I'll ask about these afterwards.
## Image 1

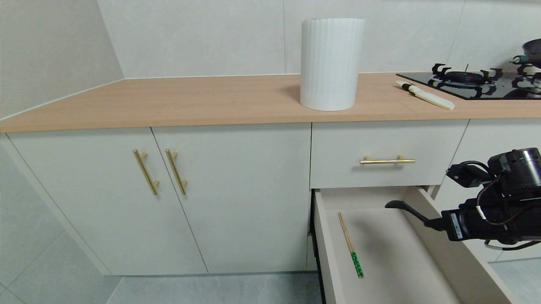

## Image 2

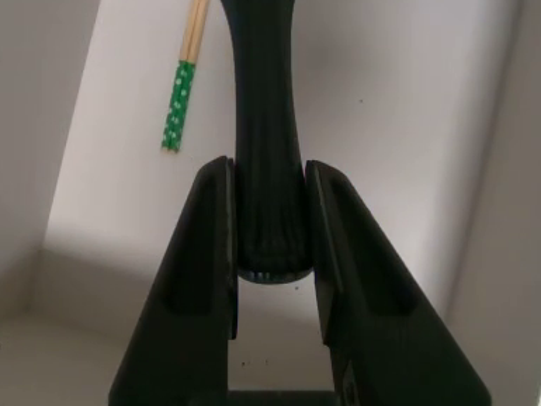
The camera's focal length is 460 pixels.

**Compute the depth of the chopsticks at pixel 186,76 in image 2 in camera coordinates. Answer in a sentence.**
The estimated depth of the chopsticks at pixel 186,76 in image 2 from the camera is 36.9 cm.

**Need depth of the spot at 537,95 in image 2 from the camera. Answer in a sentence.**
The range from the camera to the spot at 537,95 in image 2 is 28.3 cm.

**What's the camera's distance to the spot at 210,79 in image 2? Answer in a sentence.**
The spot at 210,79 in image 2 appears at a camera distance of 37.3 cm.

